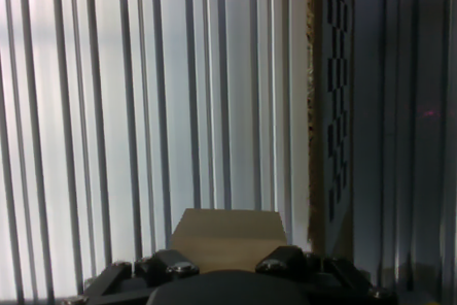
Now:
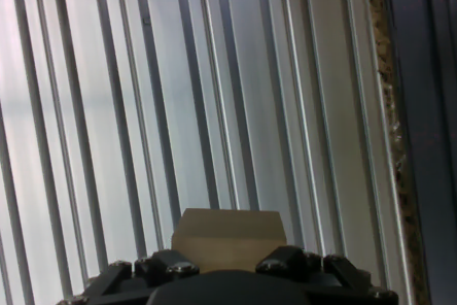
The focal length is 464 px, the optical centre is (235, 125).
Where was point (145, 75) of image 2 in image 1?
[150, 18]
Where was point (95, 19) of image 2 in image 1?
out of view
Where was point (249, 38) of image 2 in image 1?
out of view
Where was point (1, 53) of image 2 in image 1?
out of view
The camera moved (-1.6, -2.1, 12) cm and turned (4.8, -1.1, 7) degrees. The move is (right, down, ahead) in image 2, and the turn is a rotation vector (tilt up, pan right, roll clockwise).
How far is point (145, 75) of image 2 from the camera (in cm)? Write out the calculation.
In image 1: (150, 18)
Lens distortion: small
Corrected for the turn = (150, 18) rotated by (-4.8, 1.1, -7) degrees = (151, 69)
Parallax in x = 151 - 145 = 6 px, too small to triangulate
Depth ≈ 46.2 cm
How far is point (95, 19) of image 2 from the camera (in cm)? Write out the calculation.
In image 1: out of view, so can't triangulate
Depth ≈ 45.9 cm
